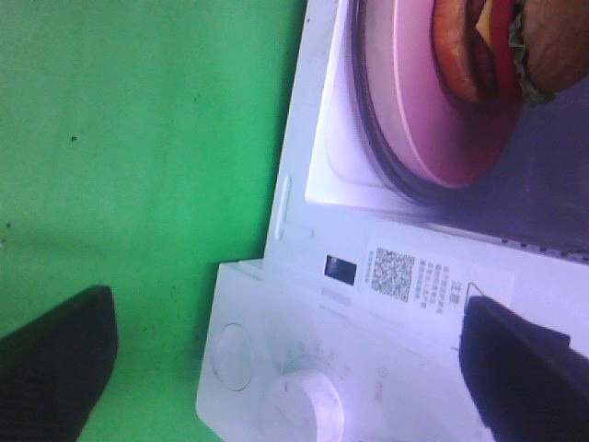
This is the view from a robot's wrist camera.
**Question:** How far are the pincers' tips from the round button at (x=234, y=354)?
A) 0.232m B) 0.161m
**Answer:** B) 0.161m

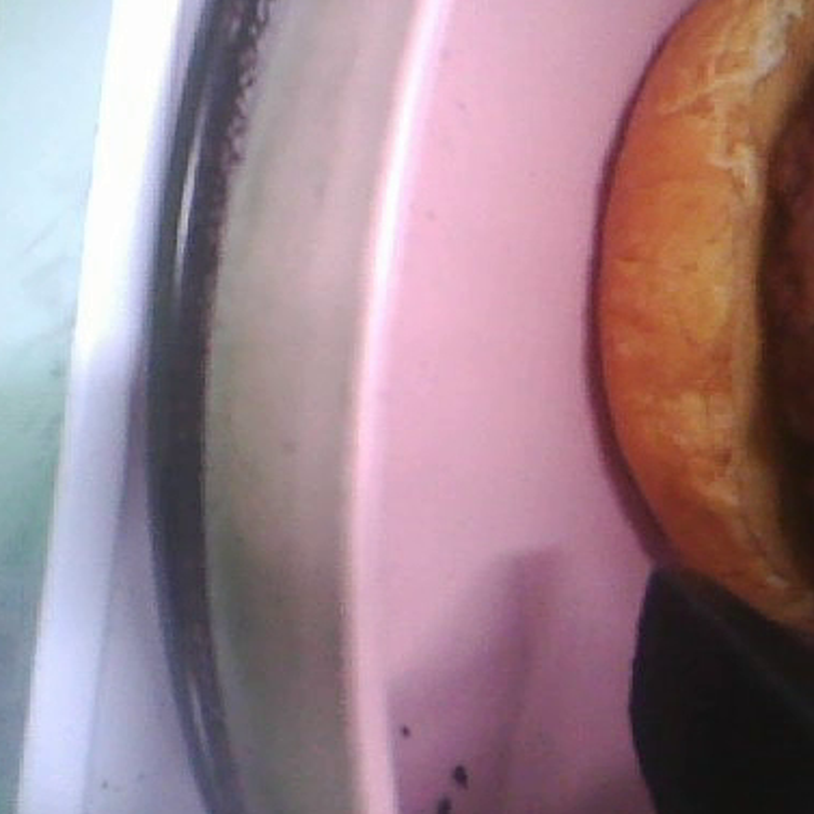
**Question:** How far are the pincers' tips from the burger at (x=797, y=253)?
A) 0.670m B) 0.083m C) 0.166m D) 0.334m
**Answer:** B) 0.083m

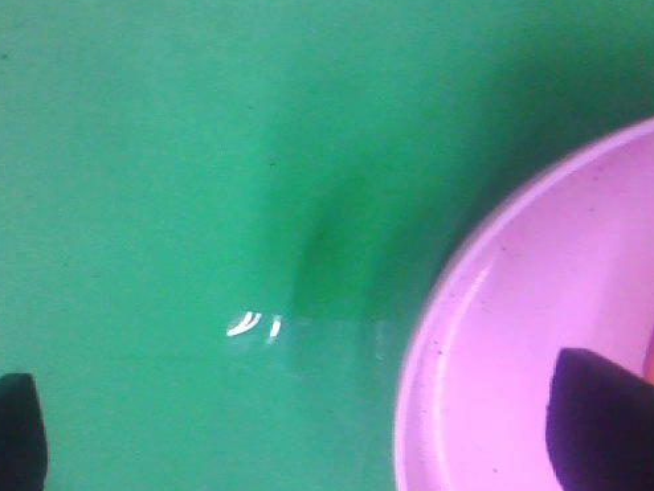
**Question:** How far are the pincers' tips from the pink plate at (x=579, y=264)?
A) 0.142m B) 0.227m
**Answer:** A) 0.142m

